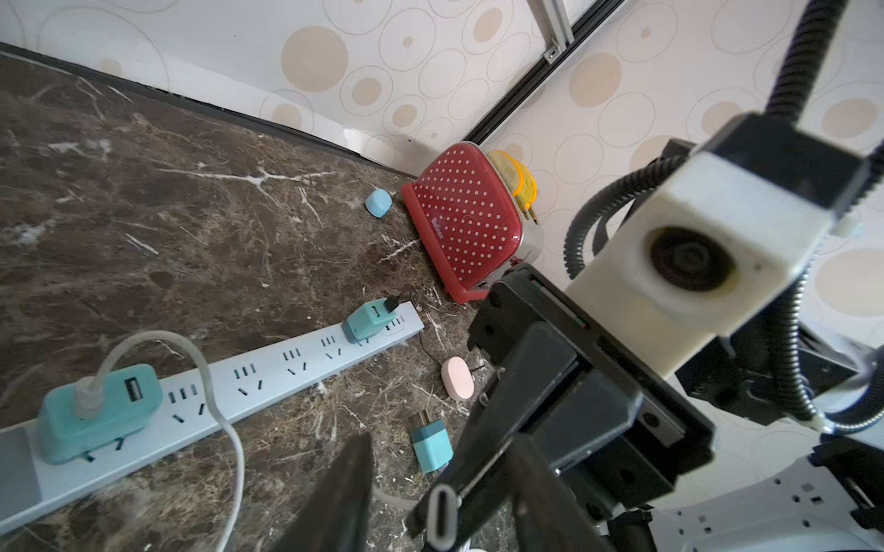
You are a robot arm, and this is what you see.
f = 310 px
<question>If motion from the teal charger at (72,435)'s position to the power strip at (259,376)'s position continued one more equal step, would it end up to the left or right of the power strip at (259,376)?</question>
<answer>Right</answer>
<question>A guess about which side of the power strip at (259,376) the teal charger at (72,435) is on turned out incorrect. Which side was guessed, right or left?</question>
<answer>Right</answer>
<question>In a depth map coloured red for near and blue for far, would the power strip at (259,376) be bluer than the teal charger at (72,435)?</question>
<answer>Yes</answer>
